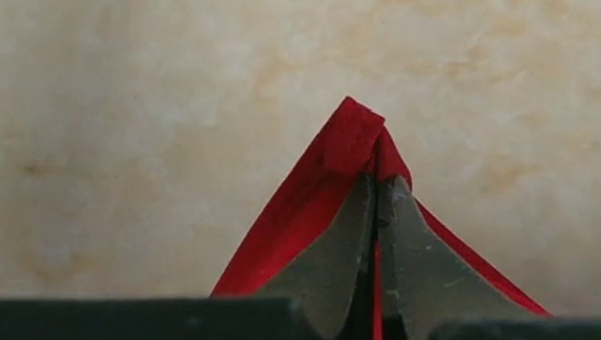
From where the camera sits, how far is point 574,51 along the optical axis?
526mm

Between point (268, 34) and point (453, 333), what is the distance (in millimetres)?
421

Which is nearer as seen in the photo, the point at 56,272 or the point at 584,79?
the point at 56,272

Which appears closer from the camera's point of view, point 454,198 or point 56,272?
point 56,272

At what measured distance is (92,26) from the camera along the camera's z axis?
40.6cm

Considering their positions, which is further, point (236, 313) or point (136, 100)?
point (136, 100)

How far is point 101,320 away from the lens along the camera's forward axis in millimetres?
35

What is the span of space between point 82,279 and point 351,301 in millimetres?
336

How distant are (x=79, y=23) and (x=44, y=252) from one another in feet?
0.457

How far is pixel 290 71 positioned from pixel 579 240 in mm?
275

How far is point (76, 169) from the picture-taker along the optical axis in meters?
0.393

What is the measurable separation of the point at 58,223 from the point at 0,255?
33 millimetres

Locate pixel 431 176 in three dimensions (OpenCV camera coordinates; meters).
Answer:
(0.098, 0.005, 0.465)

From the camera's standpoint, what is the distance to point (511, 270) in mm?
476

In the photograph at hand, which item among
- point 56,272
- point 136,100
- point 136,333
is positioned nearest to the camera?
point 136,333

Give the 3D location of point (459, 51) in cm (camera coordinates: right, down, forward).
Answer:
(12.7, -9.5, 48.8)

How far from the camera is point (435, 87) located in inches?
18.77

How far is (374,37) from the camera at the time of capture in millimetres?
466

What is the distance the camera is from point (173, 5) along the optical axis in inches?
16.66

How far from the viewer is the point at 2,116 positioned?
384 mm

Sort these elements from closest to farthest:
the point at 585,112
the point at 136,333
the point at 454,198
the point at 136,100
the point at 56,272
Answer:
the point at 136,333 < the point at 56,272 < the point at 136,100 < the point at 454,198 < the point at 585,112

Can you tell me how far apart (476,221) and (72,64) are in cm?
30.1

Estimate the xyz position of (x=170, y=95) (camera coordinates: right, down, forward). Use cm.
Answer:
(-8.2, -4.9, 41.5)
